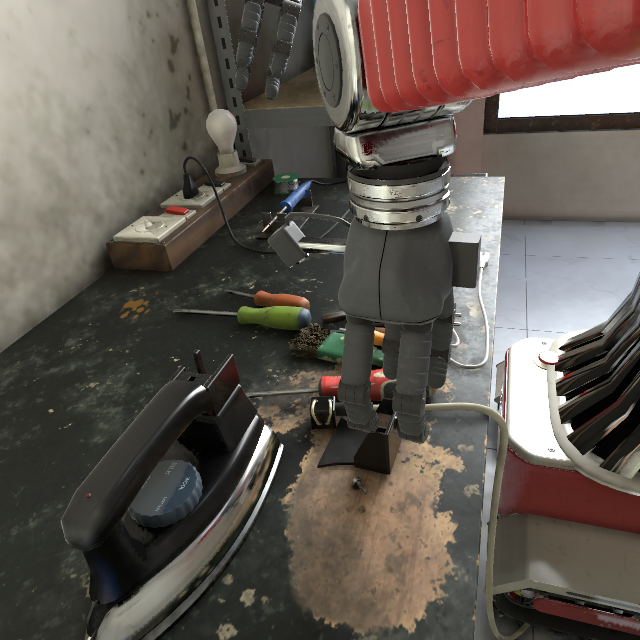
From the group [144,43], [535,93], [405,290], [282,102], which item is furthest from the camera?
[535,93]

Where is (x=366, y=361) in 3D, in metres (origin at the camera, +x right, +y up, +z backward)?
(0.030, -0.026, -0.325)

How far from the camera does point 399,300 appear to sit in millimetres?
293

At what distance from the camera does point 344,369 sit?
0.328 m

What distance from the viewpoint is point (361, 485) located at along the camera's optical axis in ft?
1.352

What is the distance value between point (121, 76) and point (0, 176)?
0.956 feet

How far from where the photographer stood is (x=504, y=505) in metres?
0.742

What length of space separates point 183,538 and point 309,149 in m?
1.466

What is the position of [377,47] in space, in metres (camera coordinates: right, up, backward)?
(0.024, 0.112, -0.209)

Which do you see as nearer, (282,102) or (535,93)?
(282,102)

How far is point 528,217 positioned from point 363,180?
1.712m

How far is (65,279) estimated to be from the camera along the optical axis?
0.744 meters

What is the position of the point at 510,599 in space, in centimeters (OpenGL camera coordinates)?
(26.6, -39.0, -71.2)

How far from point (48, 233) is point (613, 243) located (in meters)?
1.583

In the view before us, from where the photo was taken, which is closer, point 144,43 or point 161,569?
point 161,569

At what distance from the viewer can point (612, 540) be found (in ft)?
2.184

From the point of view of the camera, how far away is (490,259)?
2.336 feet

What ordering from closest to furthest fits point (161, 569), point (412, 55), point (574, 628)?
point (412, 55) → point (161, 569) → point (574, 628)

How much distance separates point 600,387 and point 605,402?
2.1cm

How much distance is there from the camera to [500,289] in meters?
1.451

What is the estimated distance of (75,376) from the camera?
1.926ft

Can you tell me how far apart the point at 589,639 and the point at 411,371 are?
2.042ft

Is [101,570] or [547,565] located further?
[547,565]
